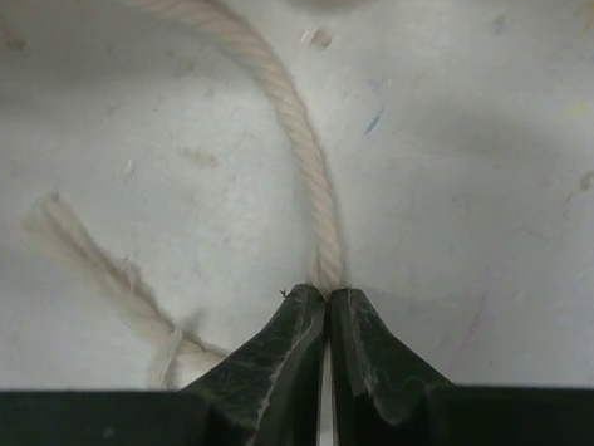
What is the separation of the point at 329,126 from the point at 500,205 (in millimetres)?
49

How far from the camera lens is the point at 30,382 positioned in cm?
17.4

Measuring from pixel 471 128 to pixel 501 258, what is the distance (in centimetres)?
3.5

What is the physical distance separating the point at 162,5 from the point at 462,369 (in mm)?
127

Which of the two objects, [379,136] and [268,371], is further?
[379,136]

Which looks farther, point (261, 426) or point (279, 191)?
point (279, 191)

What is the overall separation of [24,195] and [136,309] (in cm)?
4.5

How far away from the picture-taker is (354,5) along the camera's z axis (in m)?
0.135

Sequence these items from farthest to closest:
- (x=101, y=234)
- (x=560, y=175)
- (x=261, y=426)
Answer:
(x=101, y=234) → (x=560, y=175) → (x=261, y=426)

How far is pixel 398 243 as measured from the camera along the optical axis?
14.6 cm

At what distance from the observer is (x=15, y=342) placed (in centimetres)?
17.1

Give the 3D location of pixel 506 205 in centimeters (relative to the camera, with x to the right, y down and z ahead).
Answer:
(5.5, -0.5, 13.9)

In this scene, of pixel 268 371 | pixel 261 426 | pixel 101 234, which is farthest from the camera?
pixel 101 234

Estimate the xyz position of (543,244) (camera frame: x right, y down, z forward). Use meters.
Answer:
(0.065, 0.006, 0.139)

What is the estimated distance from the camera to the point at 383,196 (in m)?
0.144

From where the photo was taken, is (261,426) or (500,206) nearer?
(261,426)

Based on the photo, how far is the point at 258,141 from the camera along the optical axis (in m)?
0.146

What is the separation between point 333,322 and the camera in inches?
5.38

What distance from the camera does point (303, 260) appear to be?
0.496 ft

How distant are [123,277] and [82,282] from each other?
0.043 feet

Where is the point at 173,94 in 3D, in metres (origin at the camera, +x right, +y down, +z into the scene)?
(-0.032, -0.034, 0.147)

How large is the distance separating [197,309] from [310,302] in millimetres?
42

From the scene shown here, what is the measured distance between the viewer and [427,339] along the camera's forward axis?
15.0 cm
